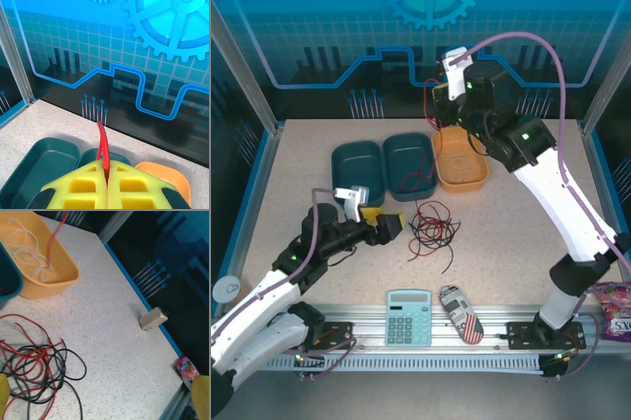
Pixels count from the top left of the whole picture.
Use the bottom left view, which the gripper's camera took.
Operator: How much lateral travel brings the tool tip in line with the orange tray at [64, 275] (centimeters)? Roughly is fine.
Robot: 9cm to the left.
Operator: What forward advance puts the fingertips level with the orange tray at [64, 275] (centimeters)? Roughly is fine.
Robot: The orange tray at [64, 275]: 40cm.
